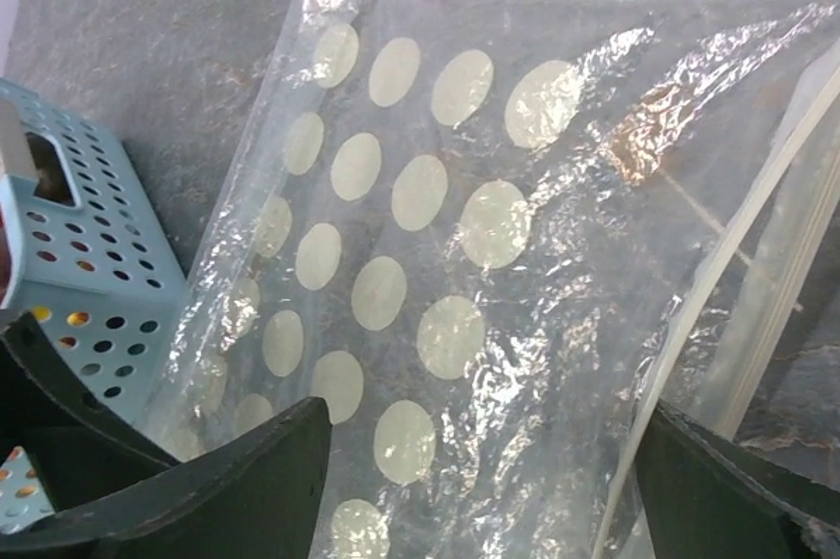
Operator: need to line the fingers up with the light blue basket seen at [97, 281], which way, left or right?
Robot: Left, as far as I can tell.
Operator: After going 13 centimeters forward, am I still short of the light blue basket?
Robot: no
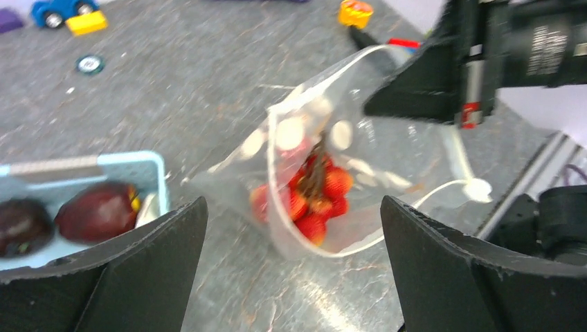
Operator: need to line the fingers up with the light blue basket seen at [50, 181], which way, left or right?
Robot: Left, as far as I can tell.
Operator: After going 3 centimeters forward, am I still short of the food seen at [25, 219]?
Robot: yes
